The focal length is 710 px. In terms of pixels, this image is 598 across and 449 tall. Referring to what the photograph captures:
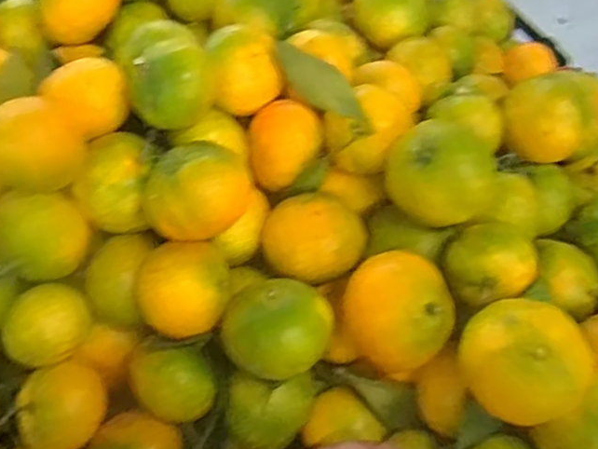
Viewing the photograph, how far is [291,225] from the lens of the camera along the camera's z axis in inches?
16.36

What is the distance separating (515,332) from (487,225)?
3.21 inches

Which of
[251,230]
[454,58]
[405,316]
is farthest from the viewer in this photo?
[454,58]

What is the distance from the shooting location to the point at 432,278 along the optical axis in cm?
38.6

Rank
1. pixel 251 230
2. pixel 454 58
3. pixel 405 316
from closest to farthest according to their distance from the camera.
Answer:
pixel 405 316 → pixel 251 230 → pixel 454 58

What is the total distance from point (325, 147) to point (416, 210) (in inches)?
3.03

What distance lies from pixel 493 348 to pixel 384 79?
197mm

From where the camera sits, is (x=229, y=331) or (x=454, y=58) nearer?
(x=229, y=331)

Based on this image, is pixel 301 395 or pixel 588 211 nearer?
pixel 301 395

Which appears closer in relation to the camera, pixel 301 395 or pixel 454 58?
pixel 301 395

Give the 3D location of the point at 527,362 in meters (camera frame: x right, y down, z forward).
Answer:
(0.109, 0.066, 0.342)

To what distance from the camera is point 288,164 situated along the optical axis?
1.412 ft

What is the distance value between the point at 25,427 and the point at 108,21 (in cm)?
26.5

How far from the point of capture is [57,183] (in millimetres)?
388

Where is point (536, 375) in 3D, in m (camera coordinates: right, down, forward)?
(0.113, 0.071, 0.340)

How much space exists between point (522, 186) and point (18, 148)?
28.9 centimetres

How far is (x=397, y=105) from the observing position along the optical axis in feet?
1.46

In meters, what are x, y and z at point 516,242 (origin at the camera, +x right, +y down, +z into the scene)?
(0.124, 0.010, 0.407)

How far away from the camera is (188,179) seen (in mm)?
368

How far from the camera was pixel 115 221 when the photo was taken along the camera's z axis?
408 millimetres

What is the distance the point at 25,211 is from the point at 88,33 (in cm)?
14.4

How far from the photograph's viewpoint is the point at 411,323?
368mm

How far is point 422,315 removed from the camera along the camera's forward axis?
367 mm
